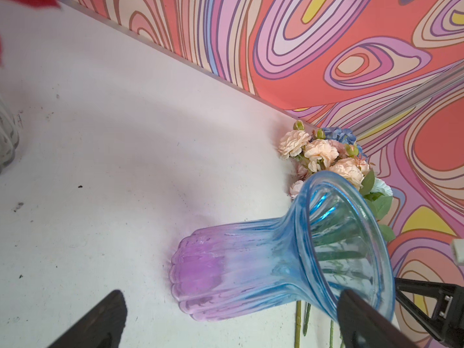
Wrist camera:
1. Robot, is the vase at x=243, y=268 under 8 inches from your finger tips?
Yes.
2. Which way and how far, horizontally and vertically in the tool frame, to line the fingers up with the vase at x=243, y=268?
Right: 0.5 inches / down: 2.3 inches.
